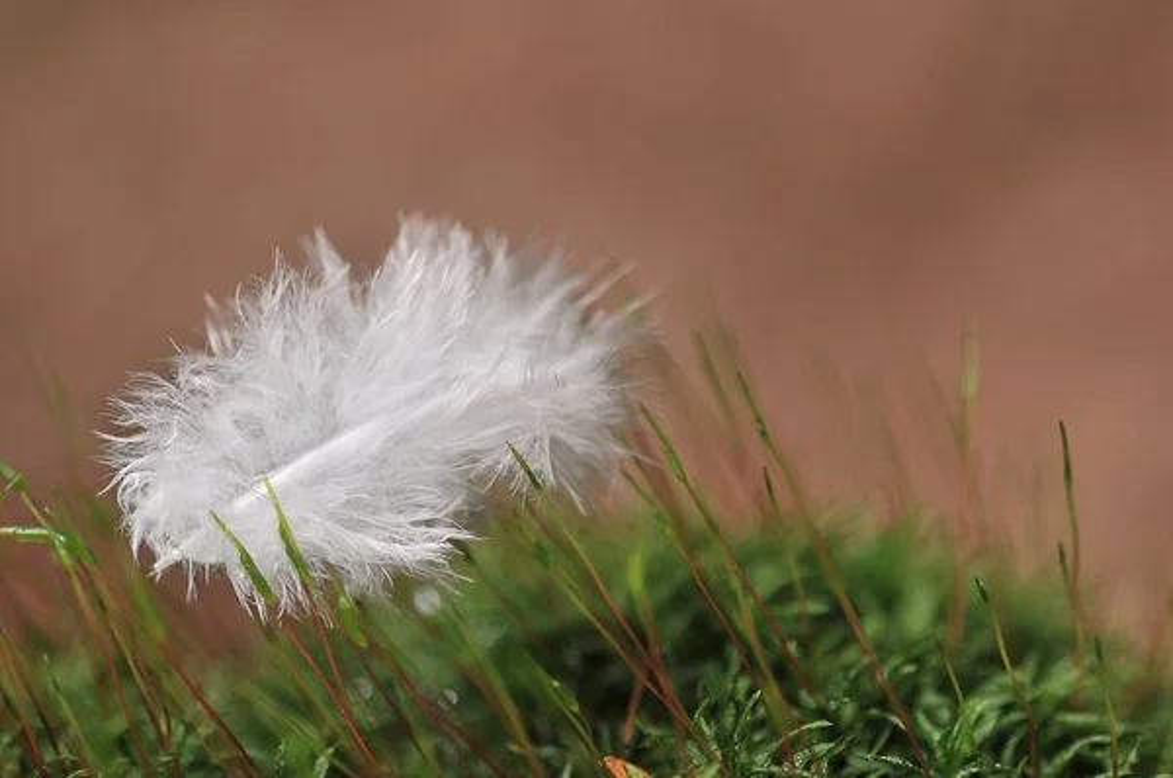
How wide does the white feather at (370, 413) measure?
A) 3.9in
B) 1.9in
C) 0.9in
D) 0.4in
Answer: C)
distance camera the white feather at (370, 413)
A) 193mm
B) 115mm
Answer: B)
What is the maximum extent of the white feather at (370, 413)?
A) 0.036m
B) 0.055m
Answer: A)
